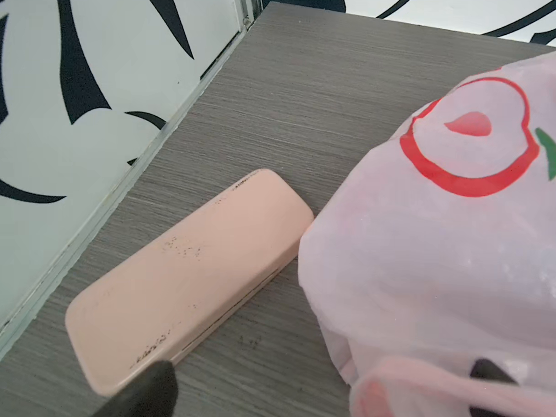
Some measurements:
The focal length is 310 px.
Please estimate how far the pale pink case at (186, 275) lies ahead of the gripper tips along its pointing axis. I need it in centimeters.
10.1 cm forward.
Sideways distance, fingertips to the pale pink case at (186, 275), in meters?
0.085 m to the left or so.
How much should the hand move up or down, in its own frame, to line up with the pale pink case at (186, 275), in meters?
It's 0.042 m down.
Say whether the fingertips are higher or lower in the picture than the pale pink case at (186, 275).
The fingertips are lower in the picture.
